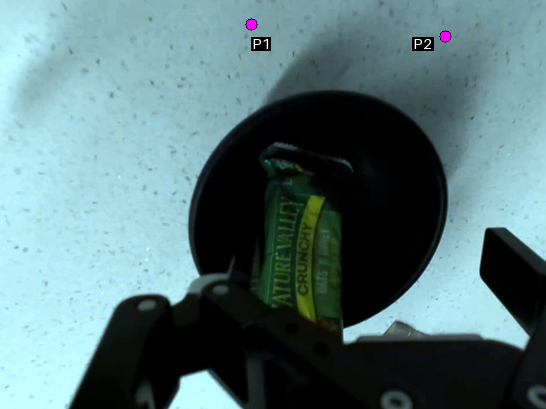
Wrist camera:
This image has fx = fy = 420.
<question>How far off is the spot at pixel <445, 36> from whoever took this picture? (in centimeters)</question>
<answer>22.6</answer>
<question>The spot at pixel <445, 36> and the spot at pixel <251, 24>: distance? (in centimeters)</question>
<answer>10.8</answer>
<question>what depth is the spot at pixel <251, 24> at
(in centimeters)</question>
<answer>20.8</answer>
